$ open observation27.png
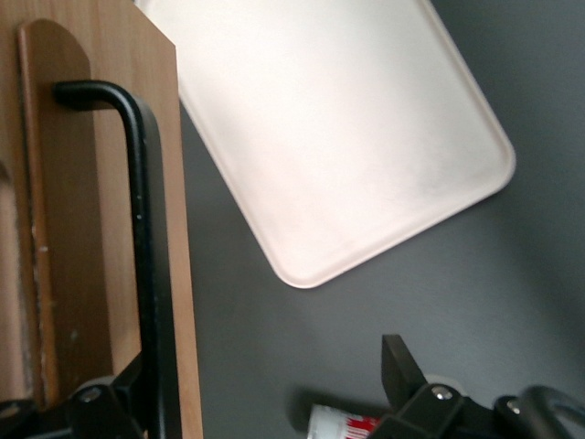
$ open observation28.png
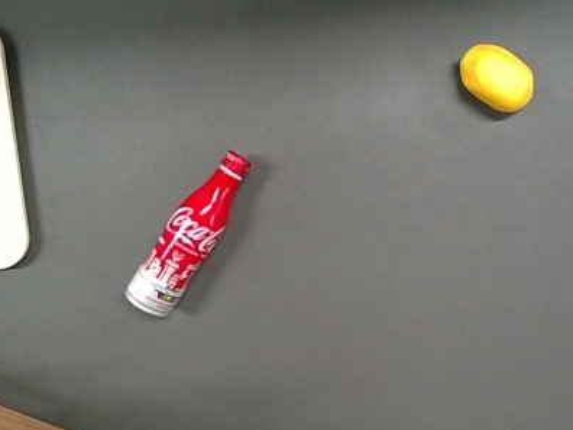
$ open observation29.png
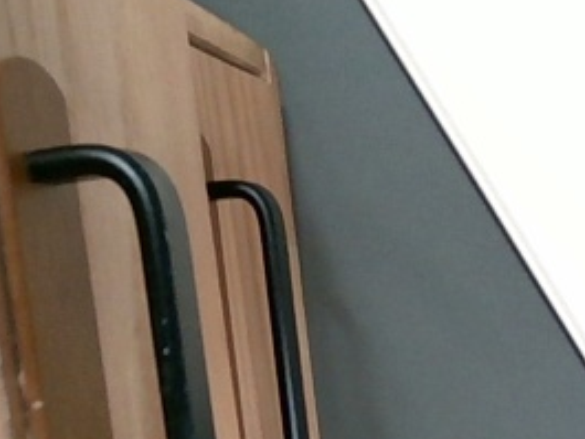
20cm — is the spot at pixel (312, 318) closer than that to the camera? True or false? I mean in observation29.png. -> false
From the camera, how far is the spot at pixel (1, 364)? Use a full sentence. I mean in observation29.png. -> Relative to the camera, the spot at pixel (1, 364) sits at a depth of 18.1cm.
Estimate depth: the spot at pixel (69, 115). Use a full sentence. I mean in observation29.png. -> Measured from the camera, the spot at pixel (69, 115) is 22.9cm away.
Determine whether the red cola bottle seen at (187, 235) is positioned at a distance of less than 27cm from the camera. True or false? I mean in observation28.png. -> false
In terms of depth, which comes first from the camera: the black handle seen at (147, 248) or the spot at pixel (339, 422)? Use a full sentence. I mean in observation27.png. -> Comparing the black handle seen at (147, 248) with the spot at pixel (339, 422), the nearer to the camera is the black handle seen at (147, 248).
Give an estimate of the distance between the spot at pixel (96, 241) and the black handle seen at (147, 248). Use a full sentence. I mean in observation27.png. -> Measured in 3D, the distance from the spot at pixel (96, 241) to the black handle seen at (147, 248) is 3.9cm.
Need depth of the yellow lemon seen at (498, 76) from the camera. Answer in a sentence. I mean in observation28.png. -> The distance from the camera to the yellow lemon seen at (498, 76) comes out to 57.2cm.
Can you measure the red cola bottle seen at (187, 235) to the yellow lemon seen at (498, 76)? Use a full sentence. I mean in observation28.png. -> As the crow flies, the red cola bottle seen at (187, 235) to the yellow lemon seen at (498, 76) is 36.6cm.
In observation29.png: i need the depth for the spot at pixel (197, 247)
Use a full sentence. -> Relative to the camera, the spot at pixel (197, 247) sits at a depth of 29.8cm.
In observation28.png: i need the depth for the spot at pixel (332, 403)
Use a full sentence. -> The estimated depth of the spot at pixel (332, 403) from the camera is 63.4cm.
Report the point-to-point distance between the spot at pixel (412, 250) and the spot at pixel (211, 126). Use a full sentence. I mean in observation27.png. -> Taking depth into account, the spot at pixel (412, 250) and the spot at pixel (211, 126) are 26.4cm apart.
